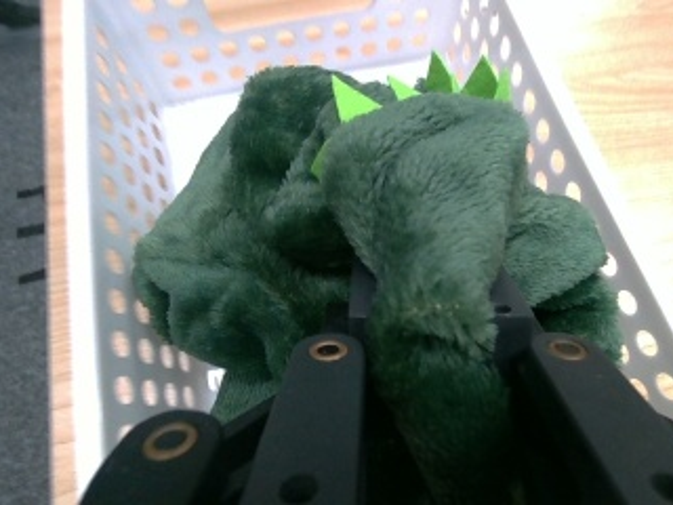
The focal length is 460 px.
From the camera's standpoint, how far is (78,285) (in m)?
0.139

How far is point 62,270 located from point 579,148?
22.7 centimetres

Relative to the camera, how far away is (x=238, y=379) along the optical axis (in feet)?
0.441

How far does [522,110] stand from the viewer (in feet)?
0.589

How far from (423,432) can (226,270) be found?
0.074m

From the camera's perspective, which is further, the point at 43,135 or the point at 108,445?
the point at 43,135

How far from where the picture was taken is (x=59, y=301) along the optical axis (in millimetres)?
217

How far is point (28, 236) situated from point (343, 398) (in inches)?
40.27

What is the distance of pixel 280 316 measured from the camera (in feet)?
0.364

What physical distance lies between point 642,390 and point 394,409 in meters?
0.118

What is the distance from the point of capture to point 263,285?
0.115 m

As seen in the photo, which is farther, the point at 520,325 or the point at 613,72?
the point at 613,72

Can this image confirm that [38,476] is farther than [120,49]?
Yes

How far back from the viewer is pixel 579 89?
0.815ft

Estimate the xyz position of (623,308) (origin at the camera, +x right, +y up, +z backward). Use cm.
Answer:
(9.6, -1.9, -14.4)

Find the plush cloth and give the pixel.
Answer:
(434, 261)

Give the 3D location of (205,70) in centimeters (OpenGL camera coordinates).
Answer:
(-6.5, 9.1, -23.3)

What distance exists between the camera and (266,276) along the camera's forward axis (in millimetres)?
112
